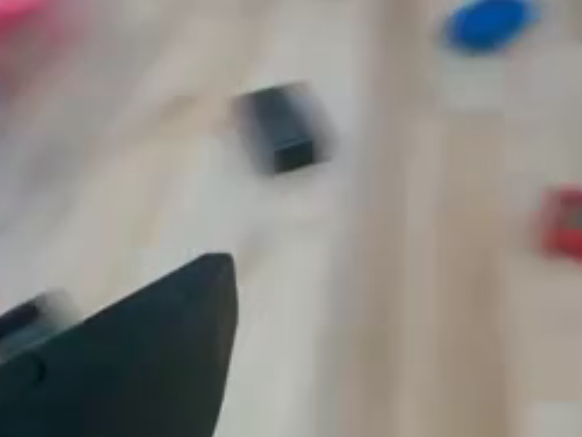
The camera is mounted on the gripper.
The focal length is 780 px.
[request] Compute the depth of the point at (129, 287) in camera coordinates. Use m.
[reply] 0.383 m.
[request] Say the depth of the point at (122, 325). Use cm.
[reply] 8.4 cm.
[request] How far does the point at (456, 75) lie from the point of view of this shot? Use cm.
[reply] 48.9 cm.
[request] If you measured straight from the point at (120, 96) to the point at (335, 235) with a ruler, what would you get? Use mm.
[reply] 194 mm.
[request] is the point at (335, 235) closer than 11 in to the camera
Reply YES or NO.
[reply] NO.
